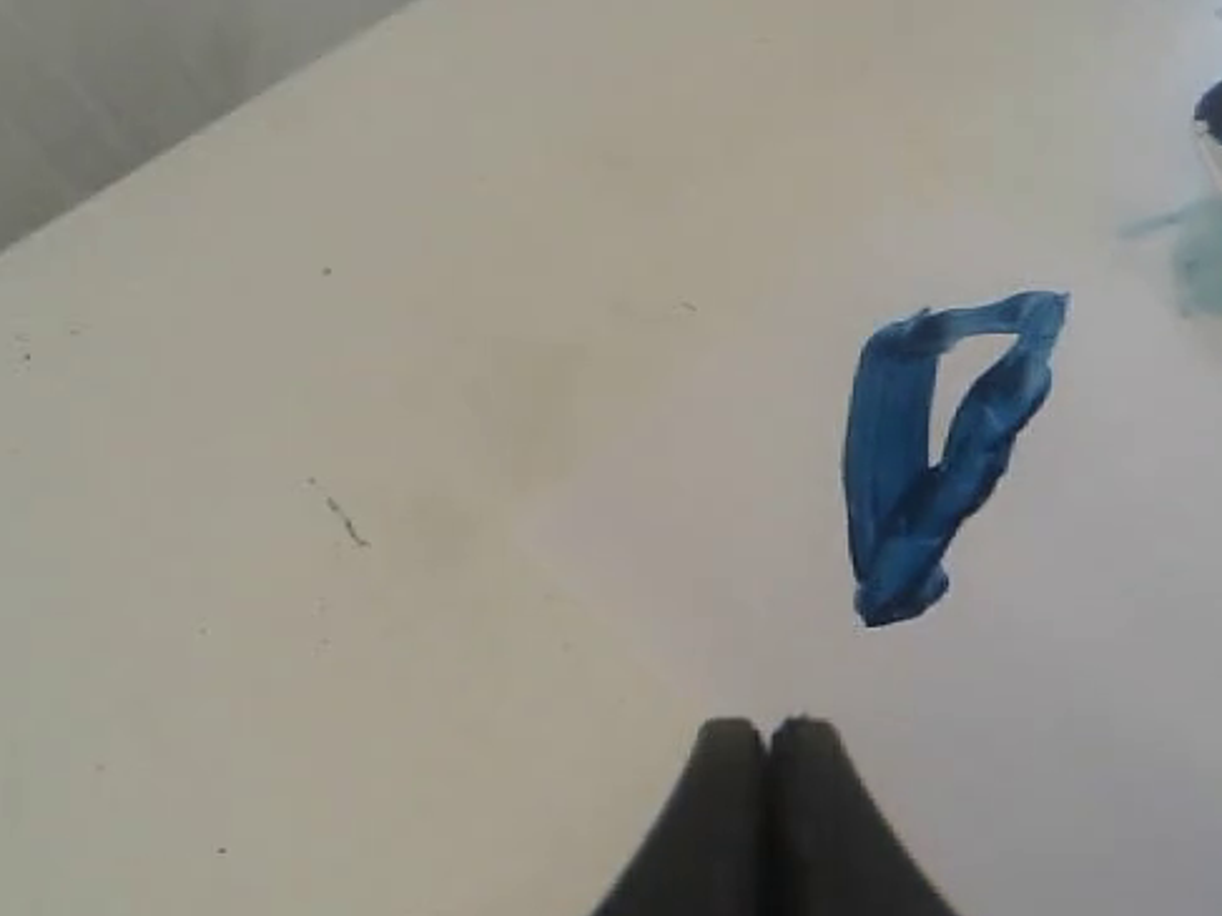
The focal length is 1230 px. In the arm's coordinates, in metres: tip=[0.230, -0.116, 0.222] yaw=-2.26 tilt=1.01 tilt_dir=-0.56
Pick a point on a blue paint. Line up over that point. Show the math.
Blue paint: pixel (912, 505)
Going straight down, the gripper lands: below the picture
Gap right in the picture ≈ 0.011 m
Gap up in the picture ≈ 0.180 m
Picture right, in the arm's axes = (cos(yaw), sin(yaw)) = (cos(-2.26), sin(-2.26)) = (-0.636, -0.772)
Picture up, in the arm's axes = (-sin(yaw), cos(yaw)) = (0.772, -0.636)
Move = gap right · picture right + gap up · picture up = 0.011 · (-0.636, -0.772) + 0.180 · (0.772, -0.636) = (0.132, -0.123) m
Target = tip + move = (0.230, -0.116) + (0.132, -0.123) = (0.362, -0.239) m
Length of the move = √(0.132² + (-0.123)²) = 0.180 m
Lined up before the move (within 0.02 m)? 0.180 ≥ 0.02, so no
